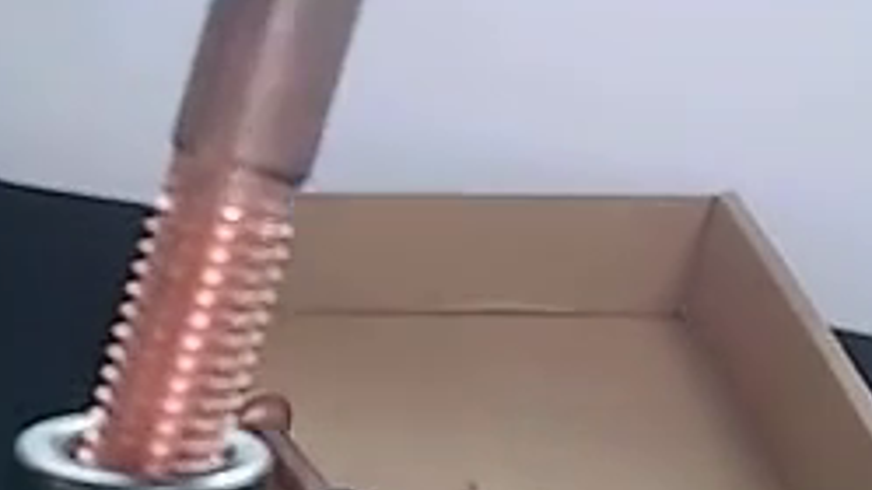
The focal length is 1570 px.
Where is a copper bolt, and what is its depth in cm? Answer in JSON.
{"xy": [271, 124], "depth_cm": 11.1}
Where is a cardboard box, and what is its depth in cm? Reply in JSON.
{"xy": [614, 446], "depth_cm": 40.8}
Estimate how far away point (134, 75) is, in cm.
50.1
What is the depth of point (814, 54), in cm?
43.1
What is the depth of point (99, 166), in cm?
52.2
